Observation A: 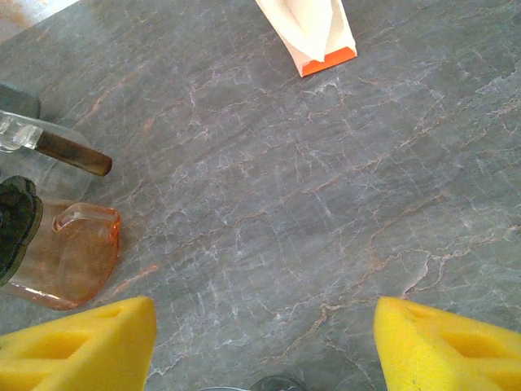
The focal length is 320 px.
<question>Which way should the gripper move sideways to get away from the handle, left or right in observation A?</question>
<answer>Right</answer>
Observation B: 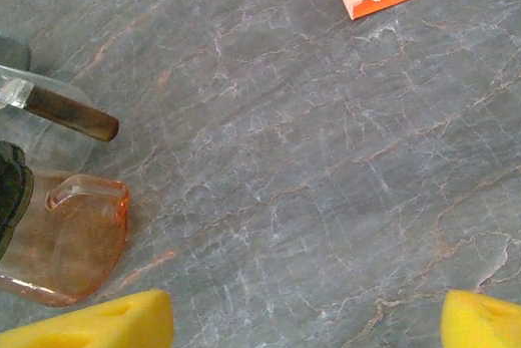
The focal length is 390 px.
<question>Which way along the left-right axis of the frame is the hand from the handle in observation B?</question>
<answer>Right</answer>
